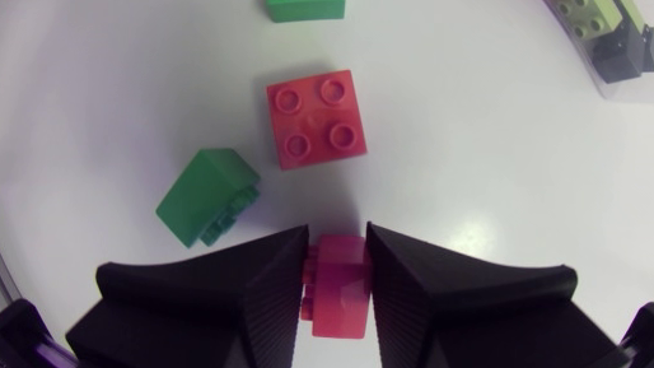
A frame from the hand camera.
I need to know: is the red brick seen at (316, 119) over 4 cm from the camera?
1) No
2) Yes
2) Yes
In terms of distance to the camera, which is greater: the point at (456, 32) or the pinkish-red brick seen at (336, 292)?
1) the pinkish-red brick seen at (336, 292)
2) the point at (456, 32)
2) the point at (456, 32)
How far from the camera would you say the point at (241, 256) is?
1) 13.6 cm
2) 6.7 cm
2) 6.7 cm
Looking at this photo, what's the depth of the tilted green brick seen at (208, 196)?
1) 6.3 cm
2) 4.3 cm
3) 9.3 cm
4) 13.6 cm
3) 9.3 cm
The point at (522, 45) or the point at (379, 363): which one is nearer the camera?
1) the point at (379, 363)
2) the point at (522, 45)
2) the point at (522, 45)
